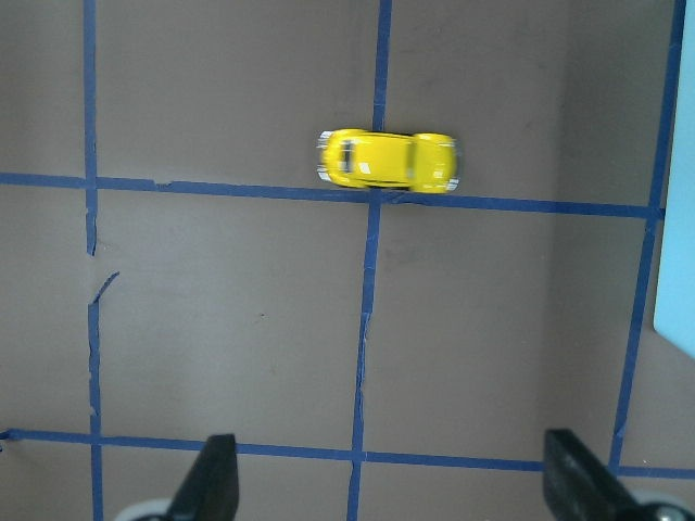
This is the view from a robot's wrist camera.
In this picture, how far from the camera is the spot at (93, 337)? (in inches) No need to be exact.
18 inches.
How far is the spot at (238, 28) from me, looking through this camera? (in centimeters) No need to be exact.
41 centimeters.
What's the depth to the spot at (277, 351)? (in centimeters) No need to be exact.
45 centimeters.
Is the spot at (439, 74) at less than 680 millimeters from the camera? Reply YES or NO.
YES.
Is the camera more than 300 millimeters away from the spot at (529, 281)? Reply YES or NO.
YES.
